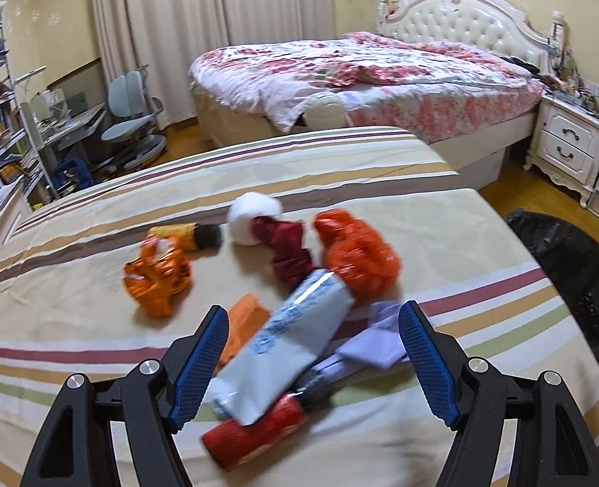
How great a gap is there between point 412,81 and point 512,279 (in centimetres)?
76.0

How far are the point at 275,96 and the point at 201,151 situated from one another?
5.250 feet

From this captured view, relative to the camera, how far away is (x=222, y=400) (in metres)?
0.12

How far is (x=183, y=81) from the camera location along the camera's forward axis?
7.265 ft

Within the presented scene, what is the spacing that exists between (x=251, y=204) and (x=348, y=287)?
10.2 cm

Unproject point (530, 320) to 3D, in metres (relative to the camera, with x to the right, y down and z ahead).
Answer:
(0.164, 0.056, 0.147)

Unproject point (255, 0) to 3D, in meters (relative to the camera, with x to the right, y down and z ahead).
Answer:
(-0.468, -2.369, 1.987)

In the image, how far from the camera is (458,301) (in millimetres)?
170

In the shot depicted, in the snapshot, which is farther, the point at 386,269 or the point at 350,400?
the point at 386,269

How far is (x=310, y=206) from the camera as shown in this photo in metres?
0.26

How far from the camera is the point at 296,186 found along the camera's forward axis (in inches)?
11.48

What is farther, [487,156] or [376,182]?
[487,156]

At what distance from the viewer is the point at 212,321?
0.10 meters

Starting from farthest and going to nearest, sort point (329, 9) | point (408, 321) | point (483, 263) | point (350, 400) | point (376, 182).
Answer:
point (329, 9) > point (376, 182) > point (483, 263) > point (350, 400) > point (408, 321)

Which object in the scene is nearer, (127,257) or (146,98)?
(127,257)

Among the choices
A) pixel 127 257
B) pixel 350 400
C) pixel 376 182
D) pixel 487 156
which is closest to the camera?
pixel 350 400

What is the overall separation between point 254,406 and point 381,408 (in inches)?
2.66

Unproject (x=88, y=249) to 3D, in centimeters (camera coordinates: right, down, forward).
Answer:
(-24.6, 0.9, 26.1)

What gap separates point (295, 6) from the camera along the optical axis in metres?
2.18

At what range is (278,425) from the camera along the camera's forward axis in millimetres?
112

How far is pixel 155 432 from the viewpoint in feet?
0.16

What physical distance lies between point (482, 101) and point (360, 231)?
1069mm

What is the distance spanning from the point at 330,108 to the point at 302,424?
0.55 metres
